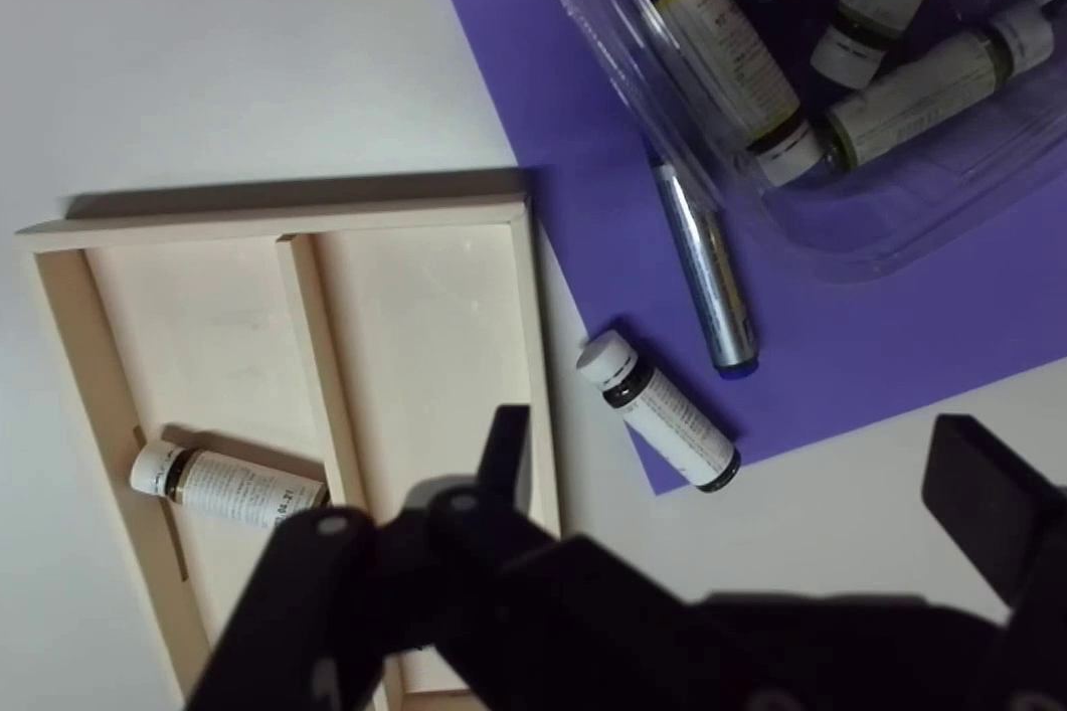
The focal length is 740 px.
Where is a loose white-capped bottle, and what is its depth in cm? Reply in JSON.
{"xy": [672, 424], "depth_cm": 29.1}
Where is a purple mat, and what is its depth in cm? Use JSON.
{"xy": [954, 338], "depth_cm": 30.7}
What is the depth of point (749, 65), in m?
0.242
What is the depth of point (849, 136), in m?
0.250
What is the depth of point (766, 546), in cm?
34.7
